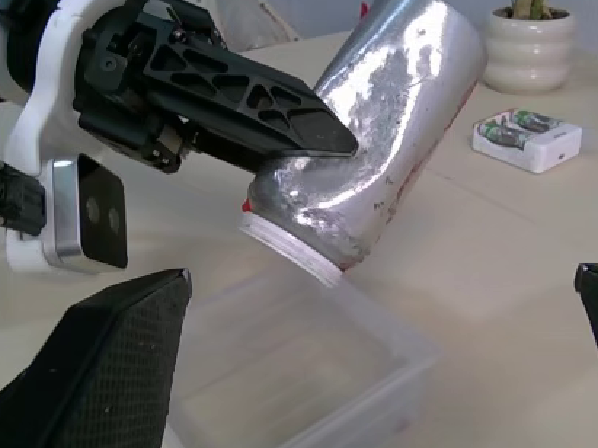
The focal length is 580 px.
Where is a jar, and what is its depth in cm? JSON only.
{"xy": [365, 130], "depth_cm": 20.0}
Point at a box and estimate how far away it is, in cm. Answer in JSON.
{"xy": [309, 403], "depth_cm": 28.2}
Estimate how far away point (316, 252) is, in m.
0.197
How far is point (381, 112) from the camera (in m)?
0.201
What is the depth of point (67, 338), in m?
0.071
